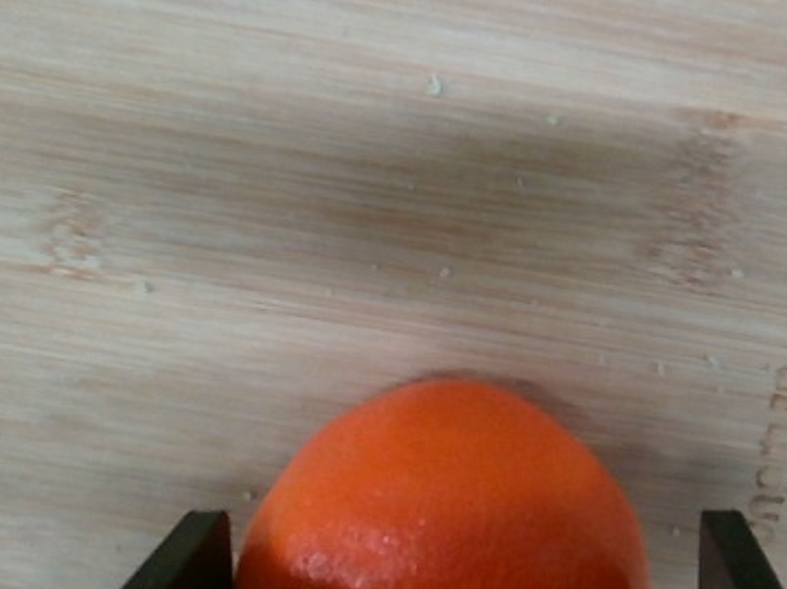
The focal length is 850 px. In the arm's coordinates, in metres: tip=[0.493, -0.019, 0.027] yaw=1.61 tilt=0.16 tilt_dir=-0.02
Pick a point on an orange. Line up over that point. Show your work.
Orange: pixel (441, 557)
Going straight down, the gripper lands at: (467, 533)
Offset right in the image ≈ -0.002 m
Offset up in the image ≈ 0.016 m (as if seen from straight overhead; perspective puts the point's pixel below the landing spot)
Image right, in the arm's axes = (cos(yaw), sin(yaw)) = (cos(1.61), sin(1.61)) = (-0.039, 0.999)
Image up, in the arm's axes = (-sin(yaw), cos(yaw)) = (-0.999, -0.039)
Move = offset right × image right + offset up × image up = -0.002 × (-0.039, 0.999) + 0.016 × (-0.999, -0.039) = (-0.016, -0.003) m
Goal = tip + move = (0.493, -0.019) + (-0.016, -0.003) = (0.477, -0.022) m
Length of the move = √((-0.016)² + (-0.003)²) = 0.016 m
Lined up before the move (within 0.02 m)? 0.016 < 0.02, so yes
